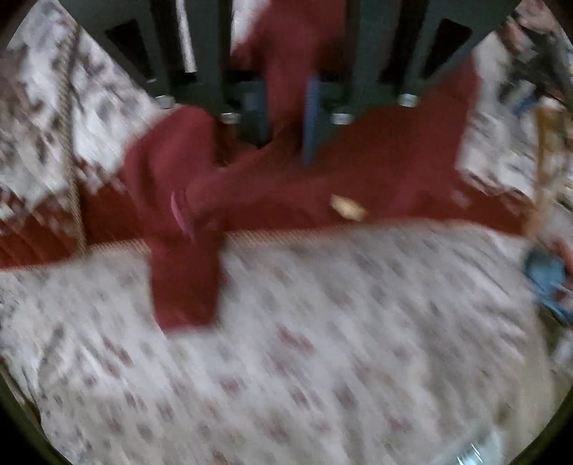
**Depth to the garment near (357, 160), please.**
I'd say 9.5 inches.

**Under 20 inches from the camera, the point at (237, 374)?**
Yes

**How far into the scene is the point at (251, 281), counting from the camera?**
Close to 10.8 inches.

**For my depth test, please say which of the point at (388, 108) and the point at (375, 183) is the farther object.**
The point at (375, 183).

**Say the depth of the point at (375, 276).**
Maybe 12.2 inches.

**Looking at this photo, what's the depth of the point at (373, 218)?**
That's 13.1 inches.

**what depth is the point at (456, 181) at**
12.8 inches.

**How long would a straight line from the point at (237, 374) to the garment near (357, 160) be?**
Straight line: 12.1 inches.

